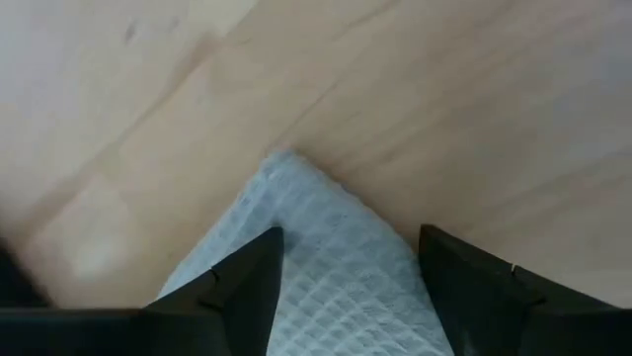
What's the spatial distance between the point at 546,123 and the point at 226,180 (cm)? 11.7 centimeters.
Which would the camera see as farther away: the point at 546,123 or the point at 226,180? The point at 226,180.
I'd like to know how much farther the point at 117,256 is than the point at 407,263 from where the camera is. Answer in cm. 8.3 centimeters.
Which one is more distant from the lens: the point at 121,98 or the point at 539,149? The point at 121,98.
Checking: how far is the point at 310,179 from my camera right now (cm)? 10.5 centimeters.
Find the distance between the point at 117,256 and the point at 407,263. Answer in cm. 17.2 centimeters.
